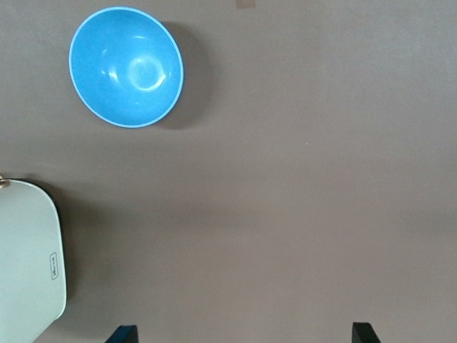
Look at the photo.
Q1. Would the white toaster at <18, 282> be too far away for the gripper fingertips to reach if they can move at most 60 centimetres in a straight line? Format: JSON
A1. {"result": false}

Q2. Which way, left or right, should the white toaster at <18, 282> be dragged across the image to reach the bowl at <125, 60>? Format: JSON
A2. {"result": "right"}

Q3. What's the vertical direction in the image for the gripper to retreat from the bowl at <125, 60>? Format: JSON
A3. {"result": "down"}

